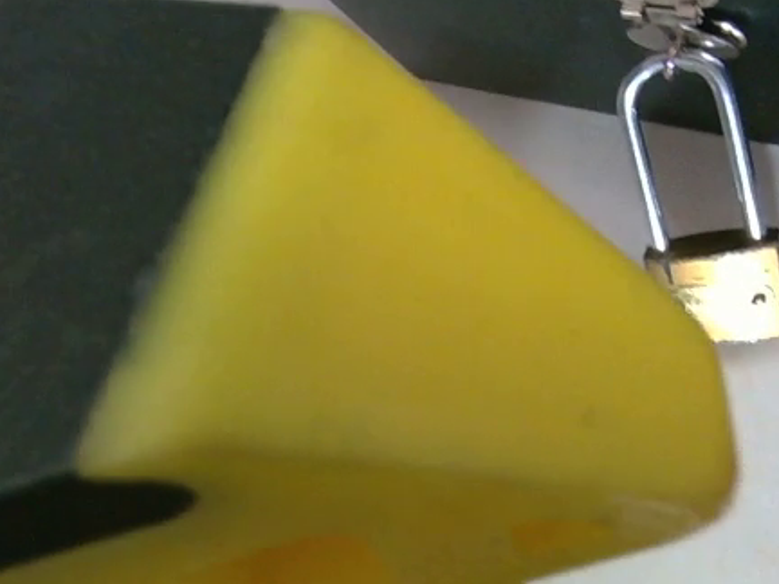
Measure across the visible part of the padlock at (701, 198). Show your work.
Actual size ≈ 2.4 cm
Opposite edges: (646, 208), (754, 189)
Apparent size = √((754 - 646)² + (208 - 189)²) = 110 px
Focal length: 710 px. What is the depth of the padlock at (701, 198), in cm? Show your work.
Depth = focal length × actual size / apparent size = 710 × 2.4 / 110 = 15.5 cm
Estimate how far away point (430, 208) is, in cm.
4.2
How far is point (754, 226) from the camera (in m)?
0.158
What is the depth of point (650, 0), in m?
0.133
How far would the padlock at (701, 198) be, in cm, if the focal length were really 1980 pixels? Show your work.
Depth = focal length × actual size / apparent size = 1980 × 2.4 / 110 = 43.2 cm
